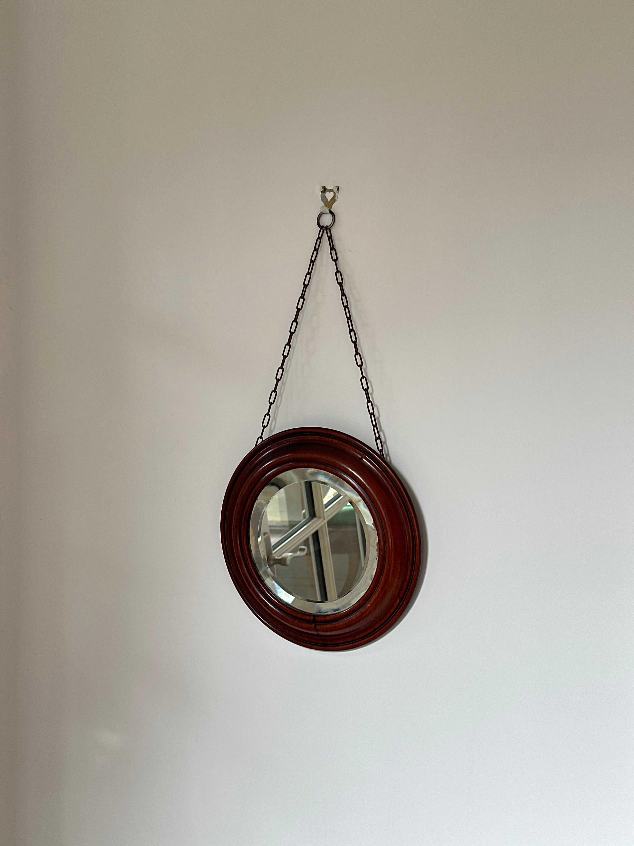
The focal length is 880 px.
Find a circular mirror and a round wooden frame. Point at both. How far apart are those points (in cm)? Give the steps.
Circular mirror: pixel (320, 538), depth ≈ 107.5 cm
Round wooden frame: pixel (383, 516), depth ≈ 104.3 cm
Gap in the image plane ≈ 8.0 cm
Depth gap = 107.5 − 104.3 = 3.2 cm
Distance = √(gap in the image plane² + depth gap²) = √(8.0² + 3.2²) = 8.6 cm
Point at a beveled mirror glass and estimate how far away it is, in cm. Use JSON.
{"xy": [313, 541], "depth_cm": 107.9}
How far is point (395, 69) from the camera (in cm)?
105.0
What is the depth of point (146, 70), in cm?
118.2
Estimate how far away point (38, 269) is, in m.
1.253
